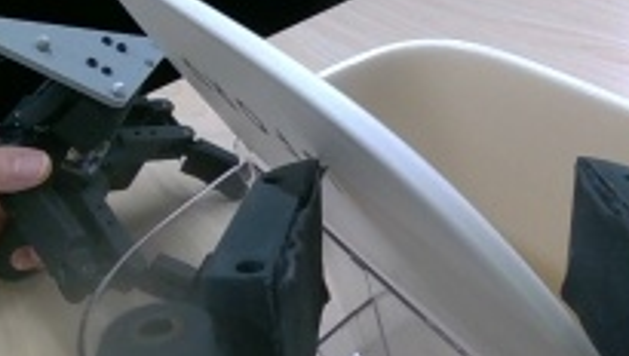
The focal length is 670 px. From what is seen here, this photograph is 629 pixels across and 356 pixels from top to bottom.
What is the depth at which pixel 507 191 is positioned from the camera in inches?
9.37

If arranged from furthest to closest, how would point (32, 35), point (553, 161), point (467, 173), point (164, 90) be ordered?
point (164, 90) → point (32, 35) → point (467, 173) → point (553, 161)

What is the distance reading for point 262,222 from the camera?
0.09 metres

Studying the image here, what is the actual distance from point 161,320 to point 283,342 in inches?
0.55

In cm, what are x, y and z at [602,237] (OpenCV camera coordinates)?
(3.9, 0.8, 8.6)

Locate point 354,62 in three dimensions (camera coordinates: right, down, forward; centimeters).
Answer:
(1.5, -4.1, 23.6)

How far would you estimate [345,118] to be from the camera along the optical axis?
0.09 metres

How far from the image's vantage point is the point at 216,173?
16.26 inches

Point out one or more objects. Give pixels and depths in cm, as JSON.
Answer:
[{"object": "open shell", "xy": [599, 133], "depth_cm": 19.2}]

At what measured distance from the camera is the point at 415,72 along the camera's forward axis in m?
0.24

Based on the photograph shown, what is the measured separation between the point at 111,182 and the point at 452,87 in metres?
0.22

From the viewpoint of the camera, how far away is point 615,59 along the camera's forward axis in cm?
45.4

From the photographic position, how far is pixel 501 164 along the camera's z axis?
9.22 inches

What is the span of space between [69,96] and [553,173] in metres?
0.22

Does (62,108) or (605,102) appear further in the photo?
(62,108)

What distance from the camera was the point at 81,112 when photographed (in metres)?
0.32

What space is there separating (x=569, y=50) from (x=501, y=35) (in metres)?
0.06
